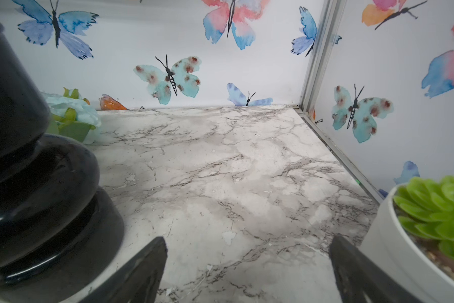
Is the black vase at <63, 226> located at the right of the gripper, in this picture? no
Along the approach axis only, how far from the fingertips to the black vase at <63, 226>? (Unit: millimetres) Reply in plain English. Along the tool axis, the black vase at <63, 226> sits beyond the tool tip by 18 millimetres.
